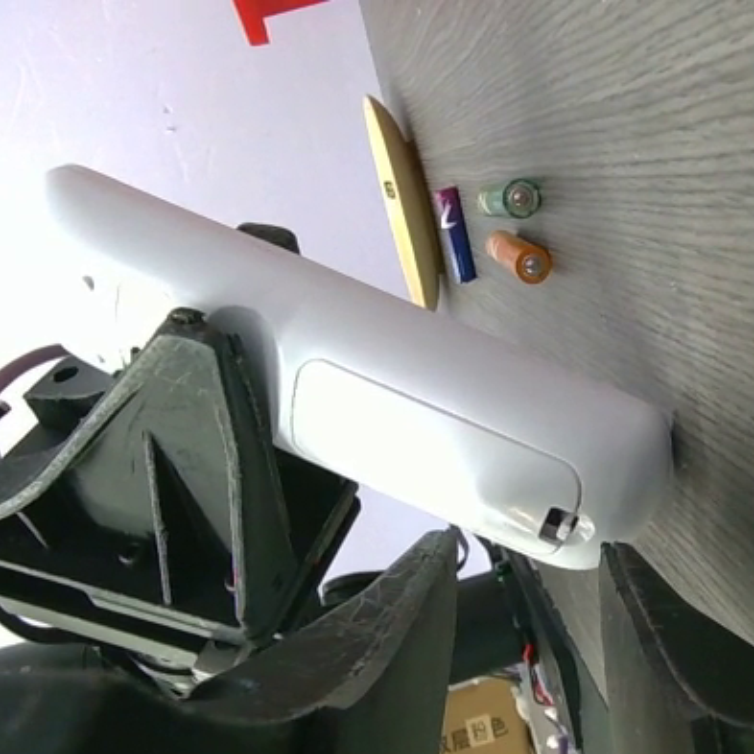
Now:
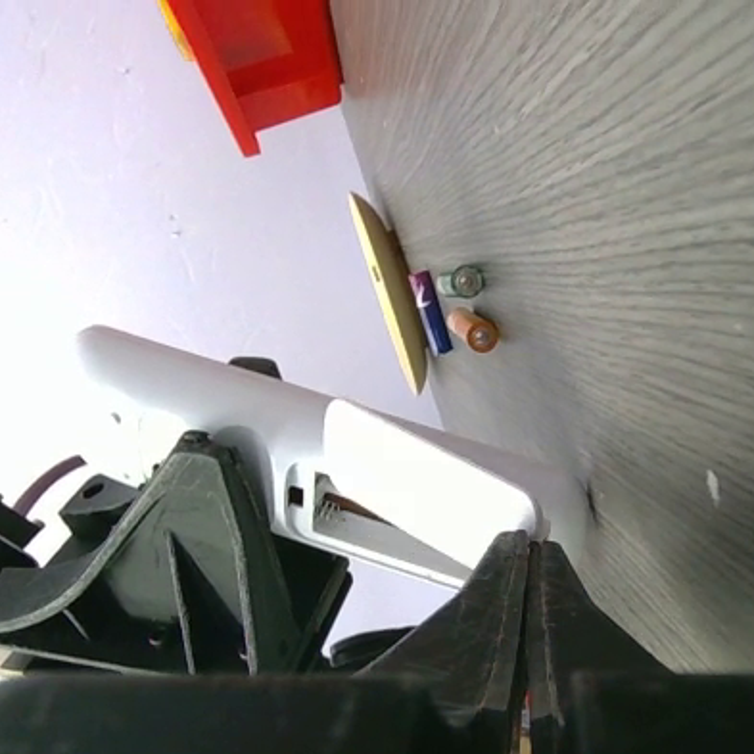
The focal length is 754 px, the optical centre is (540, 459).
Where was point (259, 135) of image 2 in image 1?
[269, 21]
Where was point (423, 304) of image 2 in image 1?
[447, 224]
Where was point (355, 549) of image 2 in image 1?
moved
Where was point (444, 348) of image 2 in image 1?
[467, 276]
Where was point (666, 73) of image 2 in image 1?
out of view
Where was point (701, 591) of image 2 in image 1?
out of view
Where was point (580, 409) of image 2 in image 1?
[672, 361]
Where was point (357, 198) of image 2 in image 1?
[374, 102]
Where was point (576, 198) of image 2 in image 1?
[738, 84]
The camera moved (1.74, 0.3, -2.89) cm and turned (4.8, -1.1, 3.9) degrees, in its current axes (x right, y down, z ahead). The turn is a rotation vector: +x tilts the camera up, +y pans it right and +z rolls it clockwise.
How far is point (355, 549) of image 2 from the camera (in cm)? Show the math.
Same point in image 1: it moved, so can't triangulate
Depth by eye ~ 19.3 cm
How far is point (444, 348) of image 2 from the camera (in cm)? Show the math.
Same point in image 1: (467, 276)
Lens distortion: small
Without the rotation = (467, 276) rotated by (-4.8, 1.1, -3.9) degrees = (473, 347)
Disparity in x = 473 - 444 = 29 px
Pixels from centre = 473 - 540 = -67 px
Depth = (focal length * move right - pixels from centre * move ahead) / disparity = (754 * 1.74 - (-67) * (-2.89)) / 29 = (1311.96 - 193.63) / 29 = 1118.33 / 29 = 38.6 cm
